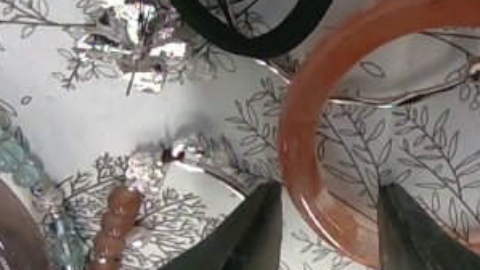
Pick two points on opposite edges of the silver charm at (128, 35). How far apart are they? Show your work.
Real size: about 2.1 cm
Edge pixels: (97, 23), (185, 58)
Apparent size = sqrt((185 - 97)^2 + (58 - 23)^2) = 95 px
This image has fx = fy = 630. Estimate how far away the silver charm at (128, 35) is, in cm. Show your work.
Depth = focal length * real size / apparent size = 630 * 2.1 / 95 = 13.9 cm
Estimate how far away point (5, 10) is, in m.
0.14
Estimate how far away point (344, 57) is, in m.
0.13
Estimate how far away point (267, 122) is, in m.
0.14
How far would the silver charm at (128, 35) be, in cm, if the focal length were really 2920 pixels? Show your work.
Depth = focal length * real size / apparent size = 2920 * 2.1 / 95 = 64.5 cm
